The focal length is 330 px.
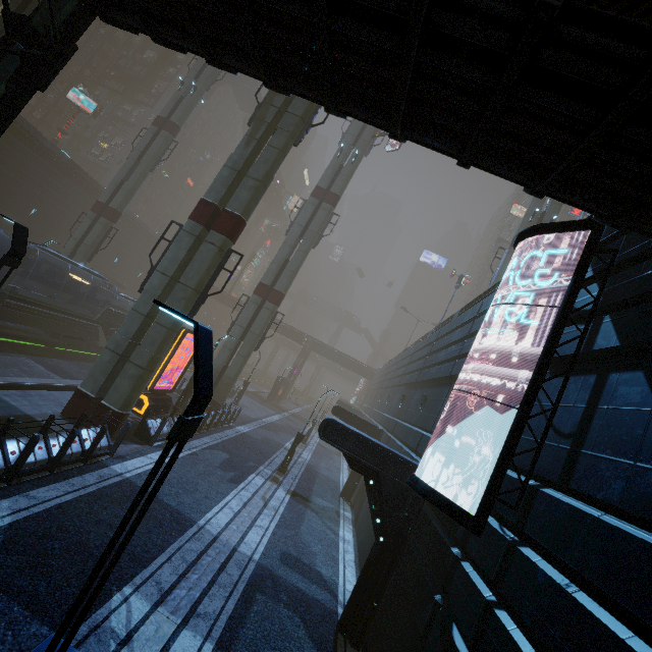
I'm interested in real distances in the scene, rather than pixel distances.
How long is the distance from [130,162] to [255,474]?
2683 cm

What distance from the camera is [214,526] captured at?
10664 mm

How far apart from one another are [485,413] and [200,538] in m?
9.03

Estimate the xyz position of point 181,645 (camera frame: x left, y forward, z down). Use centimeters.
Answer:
(281, 635, 622)

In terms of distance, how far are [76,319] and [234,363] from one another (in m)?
10.7

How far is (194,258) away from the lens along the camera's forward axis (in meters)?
13.4

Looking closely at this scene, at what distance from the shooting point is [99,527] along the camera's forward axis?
8.12 meters

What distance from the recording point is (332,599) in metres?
10.2

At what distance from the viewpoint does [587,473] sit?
4.74m

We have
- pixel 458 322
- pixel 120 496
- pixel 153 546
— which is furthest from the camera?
pixel 458 322

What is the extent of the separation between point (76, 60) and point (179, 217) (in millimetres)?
29015

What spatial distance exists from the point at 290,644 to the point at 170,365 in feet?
116

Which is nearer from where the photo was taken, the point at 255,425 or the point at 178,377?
the point at 178,377

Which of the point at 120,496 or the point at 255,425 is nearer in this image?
the point at 120,496

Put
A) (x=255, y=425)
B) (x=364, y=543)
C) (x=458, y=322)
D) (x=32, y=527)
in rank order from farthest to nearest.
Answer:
(x=255, y=425) → (x=458, y=322) → (x=364, y=543) → (x=32, y=527)

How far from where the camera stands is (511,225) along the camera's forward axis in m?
64.8

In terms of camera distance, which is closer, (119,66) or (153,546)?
(153,546)

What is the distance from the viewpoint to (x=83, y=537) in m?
7.58

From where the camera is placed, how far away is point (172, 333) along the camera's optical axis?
42.7 feet

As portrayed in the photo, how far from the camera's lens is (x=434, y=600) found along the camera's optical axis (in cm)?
647

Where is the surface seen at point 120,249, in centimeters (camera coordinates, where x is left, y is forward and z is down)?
(2814, 4469, -1054)

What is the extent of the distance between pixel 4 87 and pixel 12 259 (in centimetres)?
373

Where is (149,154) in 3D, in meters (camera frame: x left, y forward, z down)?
(14.77, 27.23, -14.34)
